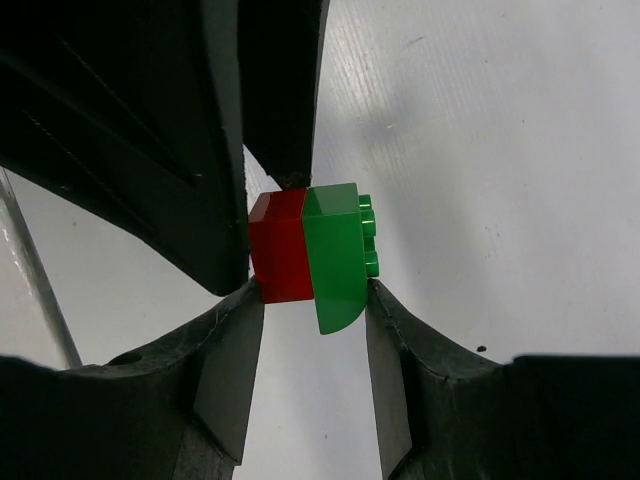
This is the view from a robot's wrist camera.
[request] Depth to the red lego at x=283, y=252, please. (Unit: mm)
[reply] Depth: 130 millimetres.
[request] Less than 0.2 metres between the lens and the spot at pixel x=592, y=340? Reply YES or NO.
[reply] NO
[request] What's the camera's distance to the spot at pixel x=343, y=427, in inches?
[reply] 13.6 inches.
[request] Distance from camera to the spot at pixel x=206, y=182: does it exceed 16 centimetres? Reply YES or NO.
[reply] NO
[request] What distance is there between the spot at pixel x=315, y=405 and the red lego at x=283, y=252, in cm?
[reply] Close to 26.0 centimetres.
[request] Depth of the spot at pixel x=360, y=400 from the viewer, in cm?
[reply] 34.2 centimetres from the camera.
